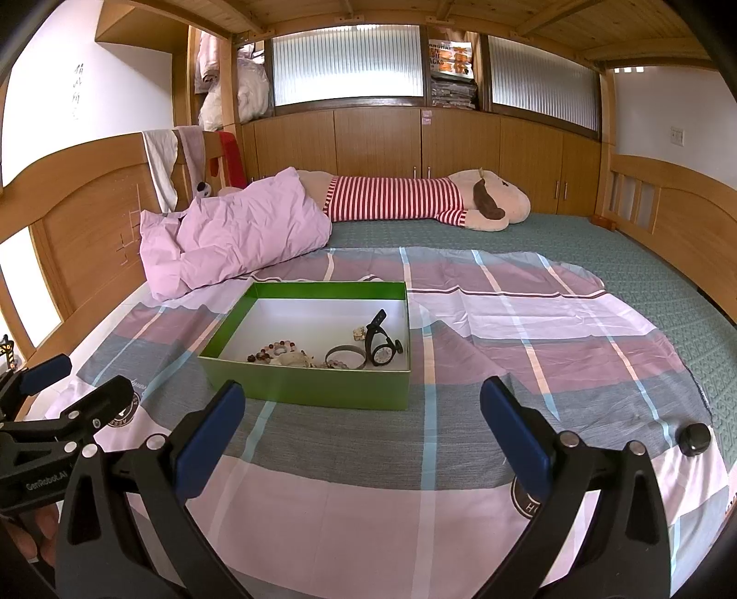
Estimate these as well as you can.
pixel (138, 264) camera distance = 59.8 cm
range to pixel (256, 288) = 49.1 cm
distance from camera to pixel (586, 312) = 47.2 cm
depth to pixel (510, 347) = 41.4 cm
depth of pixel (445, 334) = 42.9 cm
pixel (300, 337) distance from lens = 46.2 cm
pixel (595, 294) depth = 52.1 cm
